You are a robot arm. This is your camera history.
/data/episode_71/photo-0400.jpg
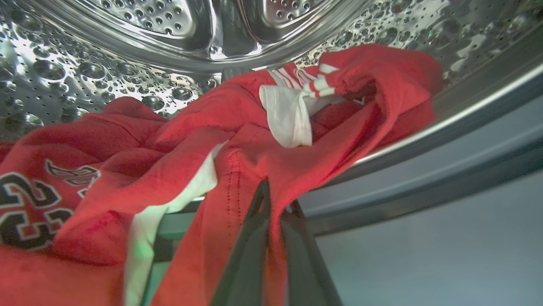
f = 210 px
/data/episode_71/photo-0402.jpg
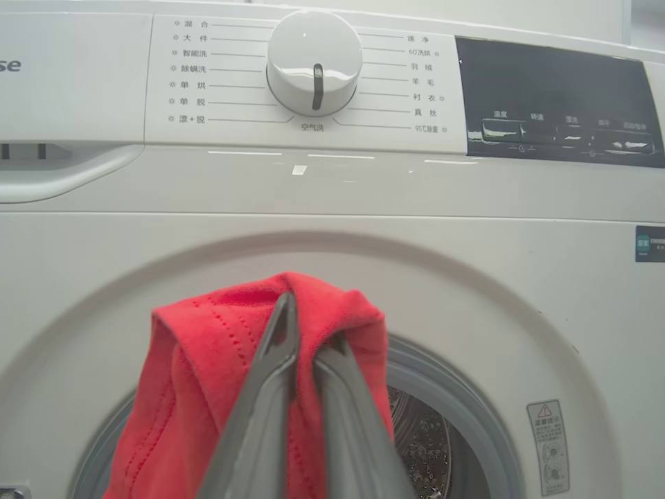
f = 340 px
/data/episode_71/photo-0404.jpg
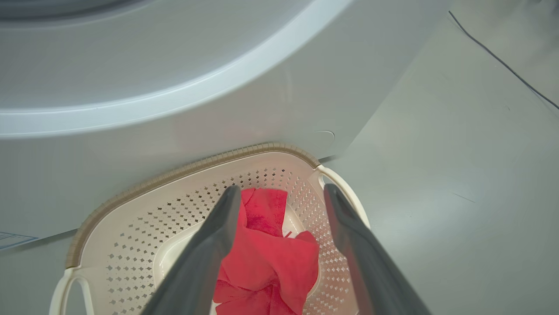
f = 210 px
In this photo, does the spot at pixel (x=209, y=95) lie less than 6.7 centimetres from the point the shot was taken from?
No
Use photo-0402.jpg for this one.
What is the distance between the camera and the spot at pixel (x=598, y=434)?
Approximately 23.9 centimetres.
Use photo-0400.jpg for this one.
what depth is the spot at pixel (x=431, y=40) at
Around 24.3 centimetres.
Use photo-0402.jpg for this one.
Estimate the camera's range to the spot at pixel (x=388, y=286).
Depth: 19.9 centimetres.
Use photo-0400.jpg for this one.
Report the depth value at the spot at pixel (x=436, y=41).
Its depth is about 23.8 centimetres.
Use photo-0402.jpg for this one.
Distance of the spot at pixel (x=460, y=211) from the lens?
20.0 centimetres, roughly.
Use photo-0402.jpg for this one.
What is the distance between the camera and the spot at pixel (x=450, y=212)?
It's 19.9 centimetres away.
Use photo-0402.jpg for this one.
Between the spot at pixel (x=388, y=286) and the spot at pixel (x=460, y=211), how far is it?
I get 5.9 centimetres.
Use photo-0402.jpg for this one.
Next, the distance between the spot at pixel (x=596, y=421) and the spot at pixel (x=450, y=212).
That's roughly 17.8 centimetres.
